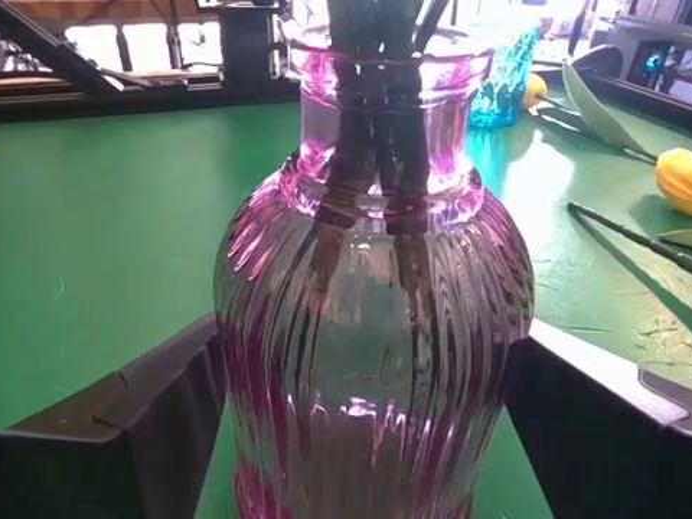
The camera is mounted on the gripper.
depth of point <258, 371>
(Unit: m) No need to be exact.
0.08 meters
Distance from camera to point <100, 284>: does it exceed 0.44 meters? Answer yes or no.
no
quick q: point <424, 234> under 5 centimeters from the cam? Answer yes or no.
no
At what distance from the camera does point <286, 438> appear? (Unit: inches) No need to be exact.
3 inches
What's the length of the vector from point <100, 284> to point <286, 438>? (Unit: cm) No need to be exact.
17 centimeters
